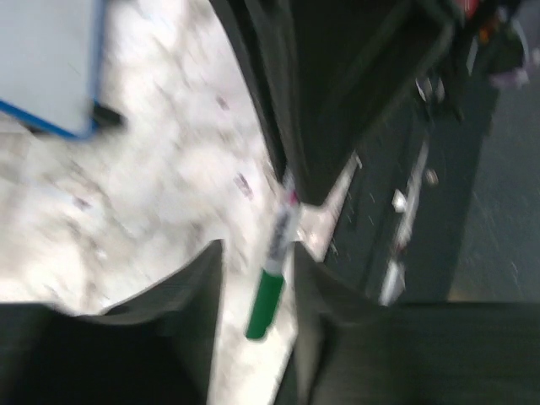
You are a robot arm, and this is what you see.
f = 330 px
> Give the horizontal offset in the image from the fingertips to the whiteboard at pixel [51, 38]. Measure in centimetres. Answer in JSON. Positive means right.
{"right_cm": -15.4}
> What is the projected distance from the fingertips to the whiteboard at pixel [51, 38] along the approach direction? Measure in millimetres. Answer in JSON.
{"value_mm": 166}
